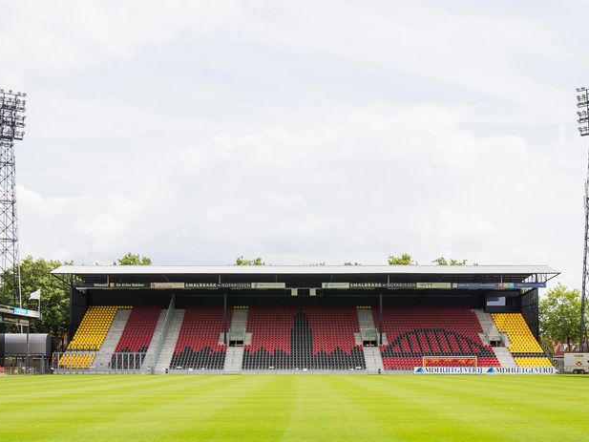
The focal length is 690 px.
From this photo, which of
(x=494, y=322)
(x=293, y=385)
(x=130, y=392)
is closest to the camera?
(x=130, y=392)

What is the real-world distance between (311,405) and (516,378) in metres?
32.9

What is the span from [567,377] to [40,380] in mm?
39079

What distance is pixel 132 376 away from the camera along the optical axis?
184 feet

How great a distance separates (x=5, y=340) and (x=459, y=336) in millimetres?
45389

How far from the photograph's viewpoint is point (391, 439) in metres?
15.1

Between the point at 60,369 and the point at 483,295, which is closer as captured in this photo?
the point at 60,369

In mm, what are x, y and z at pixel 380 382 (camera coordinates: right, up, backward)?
(5485, -10301, -44163)

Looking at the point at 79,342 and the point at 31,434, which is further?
the point at 79,342

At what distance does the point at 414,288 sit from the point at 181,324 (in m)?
24.8

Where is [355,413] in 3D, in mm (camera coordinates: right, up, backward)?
(1832, -5781, -20747)

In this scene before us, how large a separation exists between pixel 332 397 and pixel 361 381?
18843 mm

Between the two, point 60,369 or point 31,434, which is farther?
point 60,369

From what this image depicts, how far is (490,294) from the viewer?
251 feet

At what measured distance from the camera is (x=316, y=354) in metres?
67.2

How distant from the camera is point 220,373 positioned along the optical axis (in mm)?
62759

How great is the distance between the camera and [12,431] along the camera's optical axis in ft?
55.1

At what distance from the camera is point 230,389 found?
35.0 metres

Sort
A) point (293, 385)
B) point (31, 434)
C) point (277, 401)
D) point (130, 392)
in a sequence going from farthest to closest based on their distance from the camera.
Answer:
1. point (293, 385)
2. point (130, 392)
3. point (277, 401)
4. point (31, 434)

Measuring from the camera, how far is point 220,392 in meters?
31.5

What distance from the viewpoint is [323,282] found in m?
72.3

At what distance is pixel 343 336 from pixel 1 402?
47.8m

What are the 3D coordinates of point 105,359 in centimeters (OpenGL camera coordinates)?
(-1800, -1319, -6619)
